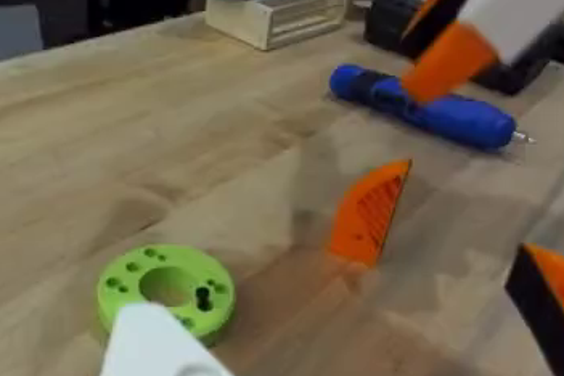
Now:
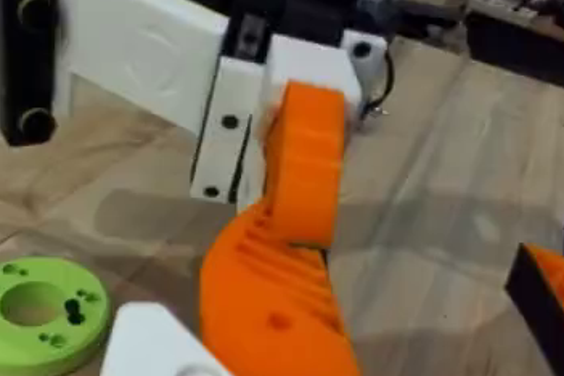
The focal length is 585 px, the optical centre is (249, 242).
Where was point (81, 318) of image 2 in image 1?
[209, 306]
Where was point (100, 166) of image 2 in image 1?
[238, 167]
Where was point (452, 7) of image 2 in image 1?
out of view
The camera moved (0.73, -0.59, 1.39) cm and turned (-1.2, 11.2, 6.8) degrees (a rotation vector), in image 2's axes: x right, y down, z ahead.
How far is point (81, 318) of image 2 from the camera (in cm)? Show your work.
Same point in image 1: (209, 306)
Lens distortion: small
With the camera's turn undone = (209, 306) rotated by (1.2, -11.2, -6.8) degrees = (99, 307)
Disparity in x = 99 - 81 = 18 px
Pixels from centre = 99 - 249 = -150 px
Depth = (focal length * move right - pixels from centre * move ahead) / disparity = (585 * 0.73 - (-150) * 1.39) / 18 = (427.05 - (-208.5)) / 18 = 635.55 / 18 = 35.3 cm
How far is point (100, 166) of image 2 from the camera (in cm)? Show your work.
Same point in image 1: (238, 167)
Lens distortion: small
With the camera's turn undone = (238, 167) rotated by (1.2, -11.2, -6.8) degrees = (112, 161)
Disparity in x = 112 - 100 = 12 px
Pixels from centre = 112 - 249 = -137 px
Depth = (focal length * move right - pixels from centre * move ahead) / disparity = (585 * 0.73 - (-137) * 1.39) / 12 = (427.05 - (-190.43)) / 12 = 617.48 / 12 = 51.5 cm
